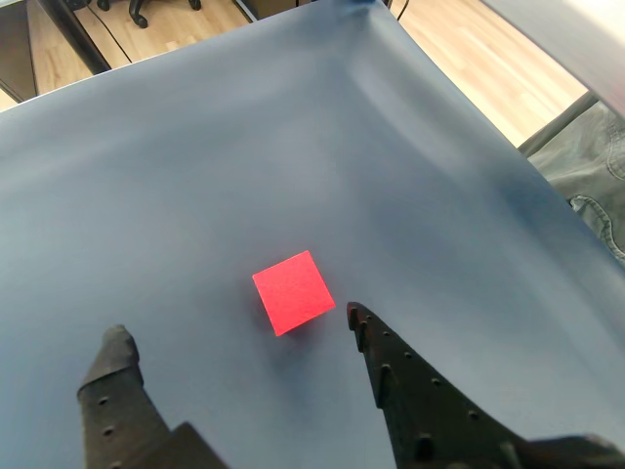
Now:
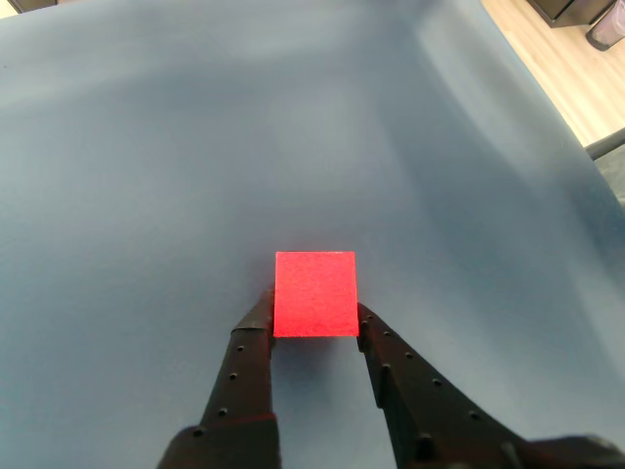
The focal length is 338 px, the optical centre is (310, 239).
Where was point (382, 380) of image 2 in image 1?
on the gripper
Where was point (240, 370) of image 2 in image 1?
on the gripper
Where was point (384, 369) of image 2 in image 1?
on the gripper
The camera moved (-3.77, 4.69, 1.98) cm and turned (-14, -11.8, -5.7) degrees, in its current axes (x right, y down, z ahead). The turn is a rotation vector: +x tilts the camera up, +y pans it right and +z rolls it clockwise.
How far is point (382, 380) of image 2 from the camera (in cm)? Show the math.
Match in image 1: it moves with the camera, so can't triangulate
Estimated depth ≈ 10.1 cm
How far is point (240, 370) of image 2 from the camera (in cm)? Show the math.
Match in image 1: it moves with the camera, so can't triangulate
Estimated depth ≈ 9.7 cm
